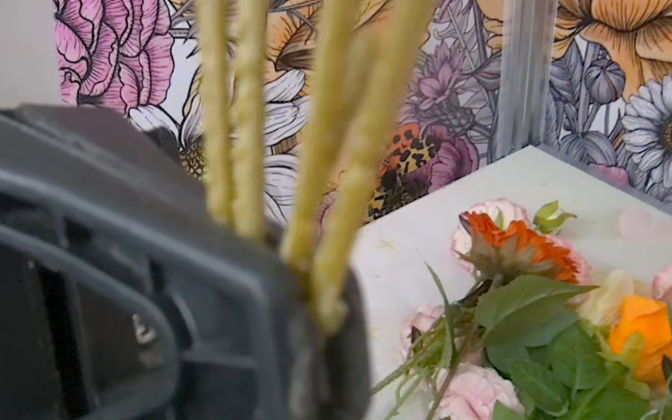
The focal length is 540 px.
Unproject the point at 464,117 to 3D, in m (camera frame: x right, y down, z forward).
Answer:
(0.161, -0.110, 0.794)

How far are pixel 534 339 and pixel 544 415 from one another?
0.236ft

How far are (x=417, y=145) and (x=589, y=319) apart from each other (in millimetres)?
332

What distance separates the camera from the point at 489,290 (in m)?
0.47

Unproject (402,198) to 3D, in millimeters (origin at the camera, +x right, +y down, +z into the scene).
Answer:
(85, -10, 806)

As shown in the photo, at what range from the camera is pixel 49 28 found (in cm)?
10.6

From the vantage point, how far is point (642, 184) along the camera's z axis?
71.8 centimetres

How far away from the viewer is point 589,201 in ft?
2.28

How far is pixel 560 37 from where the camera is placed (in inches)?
29.52

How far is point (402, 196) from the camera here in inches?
31.64

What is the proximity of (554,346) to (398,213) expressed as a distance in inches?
10.85

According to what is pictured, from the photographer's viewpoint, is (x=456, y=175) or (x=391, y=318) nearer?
(x=391, y=318)

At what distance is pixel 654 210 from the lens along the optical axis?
663mm

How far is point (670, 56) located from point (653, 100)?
0.149 feet

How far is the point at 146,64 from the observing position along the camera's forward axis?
54.6 cm

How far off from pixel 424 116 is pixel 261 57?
0.72 m

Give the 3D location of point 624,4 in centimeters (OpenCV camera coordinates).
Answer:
(28.7, -19.3, 66.6)

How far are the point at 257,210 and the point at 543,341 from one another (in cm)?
49.8

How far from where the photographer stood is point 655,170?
0.70 m
